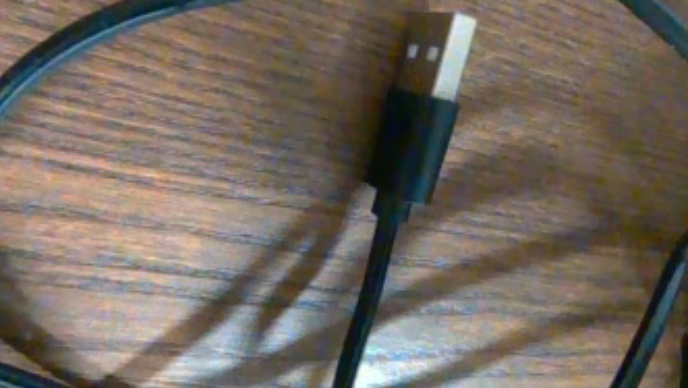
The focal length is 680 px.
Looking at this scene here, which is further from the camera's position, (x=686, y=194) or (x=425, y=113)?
(x=686, y=194)

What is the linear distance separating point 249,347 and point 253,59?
0.159ft

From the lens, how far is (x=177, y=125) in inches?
4.05

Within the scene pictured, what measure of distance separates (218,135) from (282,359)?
42 millimetres

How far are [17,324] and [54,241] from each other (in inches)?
0.56

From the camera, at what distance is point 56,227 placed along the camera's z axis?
10.0 centimetres

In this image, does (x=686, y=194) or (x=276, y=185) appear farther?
(x=686, y=194)

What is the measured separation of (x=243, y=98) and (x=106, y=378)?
0.050 metres

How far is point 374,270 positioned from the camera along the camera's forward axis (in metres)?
0.117

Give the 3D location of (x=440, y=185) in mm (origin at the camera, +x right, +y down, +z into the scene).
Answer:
(17, -1, 122)

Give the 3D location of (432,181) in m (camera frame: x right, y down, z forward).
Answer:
(0.014, -0.002, 0.109)

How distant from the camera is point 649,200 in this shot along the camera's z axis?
0.140m

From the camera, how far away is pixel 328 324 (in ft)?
0.395

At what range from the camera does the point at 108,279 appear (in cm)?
10.5

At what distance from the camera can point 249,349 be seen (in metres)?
0.116

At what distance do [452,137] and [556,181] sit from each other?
1.01 inches

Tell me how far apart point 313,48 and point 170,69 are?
0.073ft

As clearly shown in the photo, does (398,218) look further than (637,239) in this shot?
No

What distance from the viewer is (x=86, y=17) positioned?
94mm

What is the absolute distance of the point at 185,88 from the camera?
102mm

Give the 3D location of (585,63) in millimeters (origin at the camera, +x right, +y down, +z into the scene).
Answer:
(45, -24, 126)
